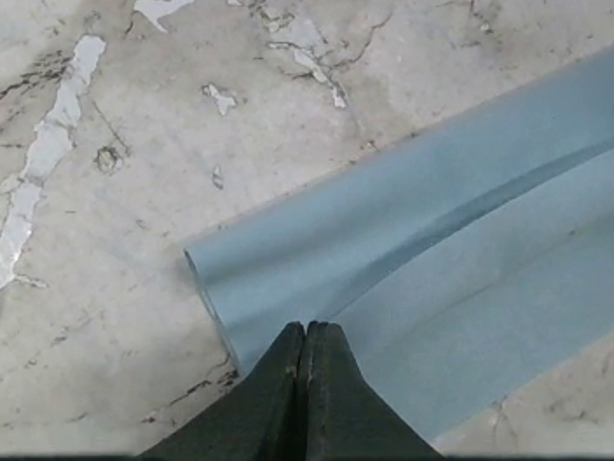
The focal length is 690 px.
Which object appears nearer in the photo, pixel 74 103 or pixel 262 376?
pixel 262 376

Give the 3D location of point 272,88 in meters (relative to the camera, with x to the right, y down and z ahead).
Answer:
(-0.008, -0.035, 0.170)

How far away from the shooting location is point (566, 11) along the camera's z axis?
7.51 inches

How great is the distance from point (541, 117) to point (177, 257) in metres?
0.104

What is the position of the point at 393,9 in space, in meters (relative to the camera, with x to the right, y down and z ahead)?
(0.023, -0.058, 0.180)

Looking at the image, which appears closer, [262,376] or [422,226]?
[262,376]

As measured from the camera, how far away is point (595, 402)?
0.583 ft

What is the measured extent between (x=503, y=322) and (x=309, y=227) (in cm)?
5.7

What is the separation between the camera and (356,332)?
0.169m

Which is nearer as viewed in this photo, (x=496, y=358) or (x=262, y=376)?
(x=262, y=376)

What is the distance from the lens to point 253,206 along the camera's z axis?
6.51 inches

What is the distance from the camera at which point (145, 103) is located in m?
0.163

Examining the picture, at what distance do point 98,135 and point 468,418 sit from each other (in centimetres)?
11.3

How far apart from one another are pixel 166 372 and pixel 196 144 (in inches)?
2.11

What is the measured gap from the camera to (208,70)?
0.167 metres

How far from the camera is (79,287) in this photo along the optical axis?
15.5cm

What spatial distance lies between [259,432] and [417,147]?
0.107m

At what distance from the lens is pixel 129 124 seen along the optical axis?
0.162m

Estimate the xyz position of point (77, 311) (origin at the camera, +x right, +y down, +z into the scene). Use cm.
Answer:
(-5.1, 1.8, 15.4)

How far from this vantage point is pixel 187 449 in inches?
3.13

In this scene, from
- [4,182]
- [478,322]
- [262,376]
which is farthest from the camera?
[478,322]

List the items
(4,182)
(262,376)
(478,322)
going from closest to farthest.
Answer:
(262,376), (4,182), (478,322)
